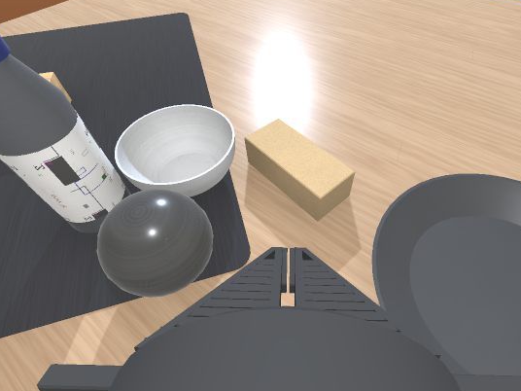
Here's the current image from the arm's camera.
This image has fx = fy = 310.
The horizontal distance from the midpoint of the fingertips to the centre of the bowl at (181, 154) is 14.9 centimetres.
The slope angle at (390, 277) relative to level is 32 degrees.
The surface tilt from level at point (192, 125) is 65 degrees.
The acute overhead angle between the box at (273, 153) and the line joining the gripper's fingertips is 46 degrees.
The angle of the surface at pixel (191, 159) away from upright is 90 degrees.
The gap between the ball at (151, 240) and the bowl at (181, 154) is 0.6 centimetres.
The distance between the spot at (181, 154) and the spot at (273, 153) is 9.3 centimetres.
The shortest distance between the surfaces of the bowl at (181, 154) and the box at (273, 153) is 0.9 centimetres.
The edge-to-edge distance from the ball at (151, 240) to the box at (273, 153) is 6.8 centimetres.
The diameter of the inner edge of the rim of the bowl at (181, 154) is 8.7 centimetres.
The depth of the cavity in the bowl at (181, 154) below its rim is 3.7 centimetres.
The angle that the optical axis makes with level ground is 52 degrees.
